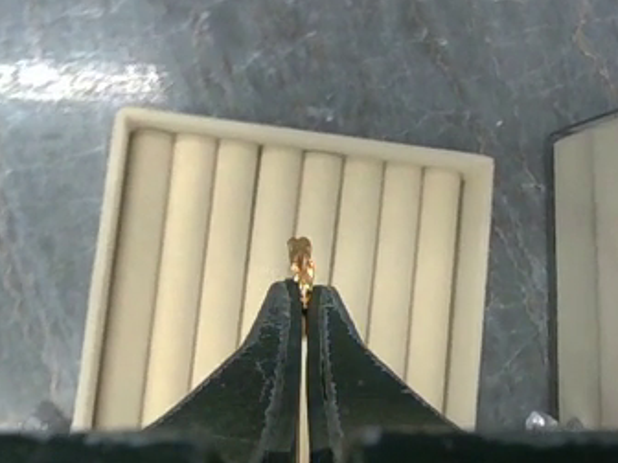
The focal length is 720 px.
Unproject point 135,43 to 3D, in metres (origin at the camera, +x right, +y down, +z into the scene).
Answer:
(-0.064, -0.070, 0.264)

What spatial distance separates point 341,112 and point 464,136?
51 millimetres

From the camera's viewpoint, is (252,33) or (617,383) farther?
(252,33)

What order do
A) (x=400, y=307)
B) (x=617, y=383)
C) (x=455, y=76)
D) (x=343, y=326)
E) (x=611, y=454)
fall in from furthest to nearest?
(x=455, y=76), (x=400, y=307), (x=617, y=383), (x=343, y=326), (x=611, y=454)

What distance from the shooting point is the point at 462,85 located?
28.7 cm

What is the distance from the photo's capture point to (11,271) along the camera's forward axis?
0.827ft

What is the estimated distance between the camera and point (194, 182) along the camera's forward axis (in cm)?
25.0

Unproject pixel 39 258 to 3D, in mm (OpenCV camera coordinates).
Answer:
(-95, 9, 254)

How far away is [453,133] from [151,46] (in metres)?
0.121

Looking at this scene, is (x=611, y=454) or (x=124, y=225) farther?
(x=124, y=225)

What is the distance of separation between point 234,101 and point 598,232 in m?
0.140

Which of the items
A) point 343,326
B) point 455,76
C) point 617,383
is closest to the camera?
point 343,326

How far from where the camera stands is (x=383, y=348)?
0.262 metres

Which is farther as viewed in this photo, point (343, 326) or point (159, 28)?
point (159, 28)

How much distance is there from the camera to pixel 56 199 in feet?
0.840

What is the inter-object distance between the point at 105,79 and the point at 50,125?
0.085ft

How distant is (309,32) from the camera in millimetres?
276

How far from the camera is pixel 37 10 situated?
0.258 metres

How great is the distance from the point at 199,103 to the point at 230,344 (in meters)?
0.089

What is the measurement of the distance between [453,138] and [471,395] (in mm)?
100

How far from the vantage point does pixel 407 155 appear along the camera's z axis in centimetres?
25.8

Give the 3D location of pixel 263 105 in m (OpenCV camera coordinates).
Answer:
(-0.017, -0.048, 0.272)

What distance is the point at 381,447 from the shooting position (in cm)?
3.6
